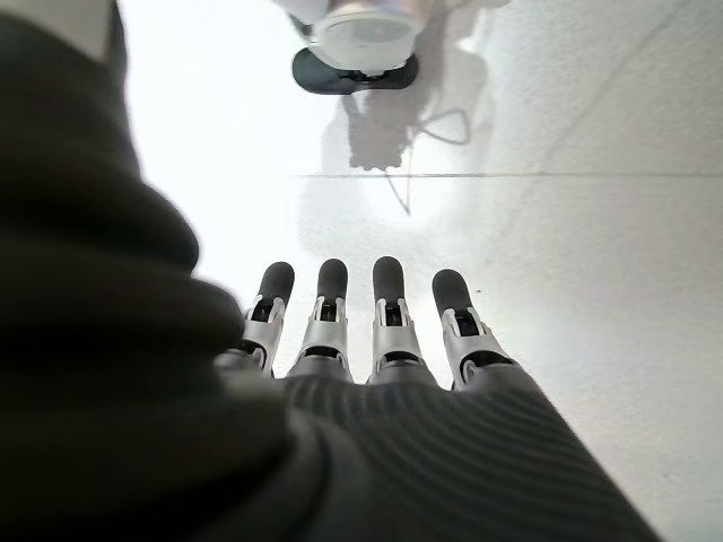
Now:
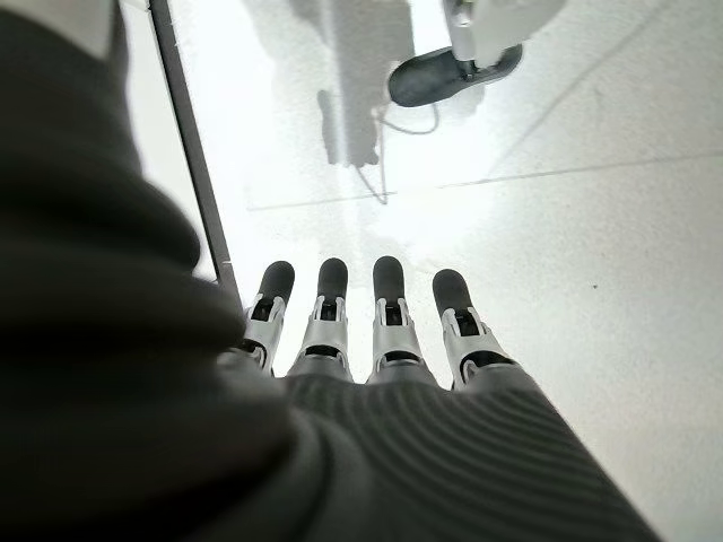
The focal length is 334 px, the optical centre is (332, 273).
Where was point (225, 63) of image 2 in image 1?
[155, 30]
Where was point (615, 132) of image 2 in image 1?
[510, 147]
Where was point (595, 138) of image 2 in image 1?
[492, 150]
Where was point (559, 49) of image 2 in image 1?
[465, 59]
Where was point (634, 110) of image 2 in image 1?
[530, 127]
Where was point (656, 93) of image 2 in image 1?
[553, 113]
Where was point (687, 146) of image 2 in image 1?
[578, 168]
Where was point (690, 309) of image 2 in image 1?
[569, 326]
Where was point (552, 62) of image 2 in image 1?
[457, 72]
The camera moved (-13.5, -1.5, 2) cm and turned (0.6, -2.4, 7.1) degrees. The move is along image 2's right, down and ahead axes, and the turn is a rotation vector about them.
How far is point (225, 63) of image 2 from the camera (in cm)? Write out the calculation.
In image 1: (155, 30)
Lens distortion: small
Without the rotation = (155, 30) rotated by (-0.6, 2.4, -7.1) degrees = (146, 63)
Shift in x = 146 − 225 = -79 px
Pixels from centre = 146 − 332 = -186 px
Depth = (focal length × move right − pixels from centre × move ahead) ÷ shift = (334 × (-13.5) − (-186) × 2) ÷ (-79) = (-4509 − (-372)) ÷ (-79) = -4137 ÷ (-79) = 52.4 cm
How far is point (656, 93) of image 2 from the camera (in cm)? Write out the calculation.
In image 1: (553, 113)
Lens distortion: too large to triangulate
Depth ≈ 43.1 cm
